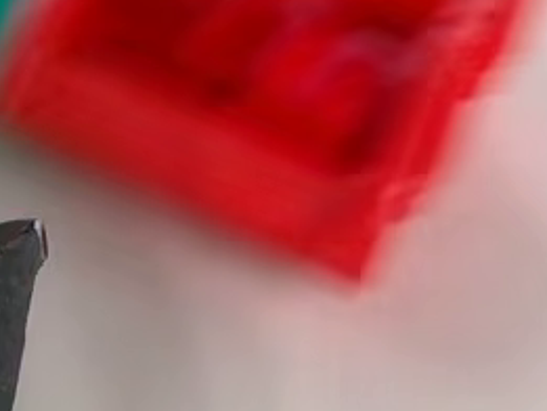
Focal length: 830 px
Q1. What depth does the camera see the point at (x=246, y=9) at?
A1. 24.8 cm

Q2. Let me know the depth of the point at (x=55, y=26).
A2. 23.5 cm

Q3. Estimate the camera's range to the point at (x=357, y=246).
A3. 21.3 cm

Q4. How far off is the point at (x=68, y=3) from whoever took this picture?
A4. 23.5 cm

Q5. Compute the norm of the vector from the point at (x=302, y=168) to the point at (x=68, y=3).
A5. 8.3 cm

